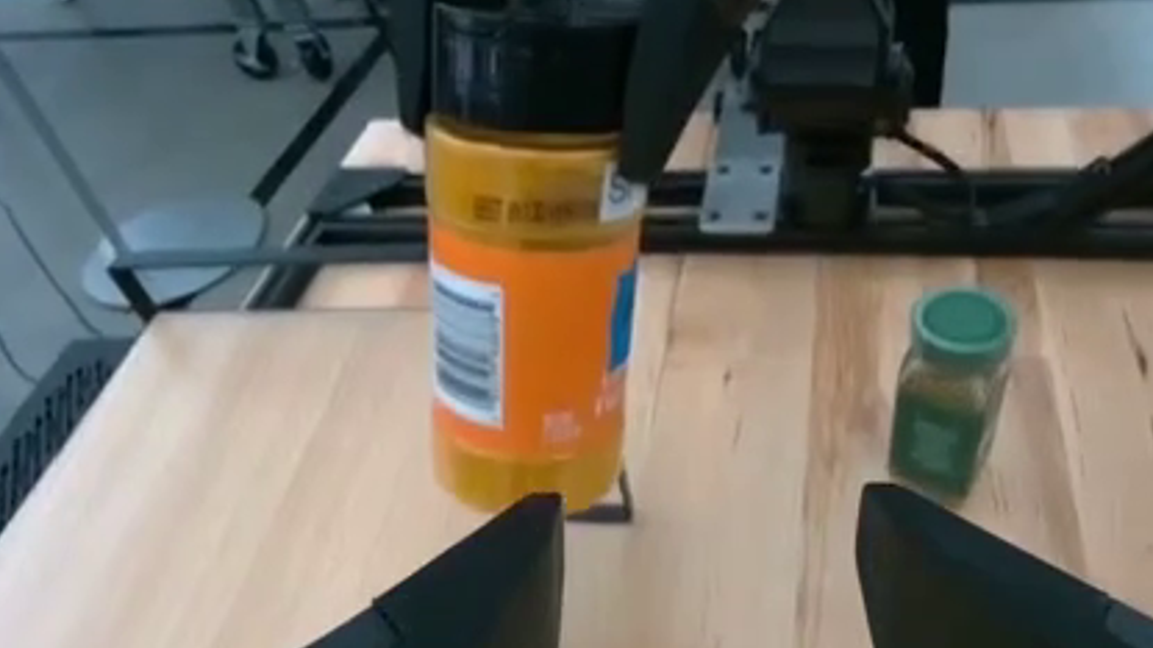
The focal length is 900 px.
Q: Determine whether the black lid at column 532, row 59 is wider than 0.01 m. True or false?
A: true
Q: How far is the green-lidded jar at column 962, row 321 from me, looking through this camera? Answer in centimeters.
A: Roughly 39.8 cm from the viewpoint.
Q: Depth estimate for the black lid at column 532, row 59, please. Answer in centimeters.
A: That's 16.4 cm.
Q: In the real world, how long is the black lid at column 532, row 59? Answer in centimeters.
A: It measures roughly 3.6 cm.
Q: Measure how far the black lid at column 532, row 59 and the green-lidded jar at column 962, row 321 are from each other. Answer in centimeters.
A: Roughly 28.7 cm in a straight line.
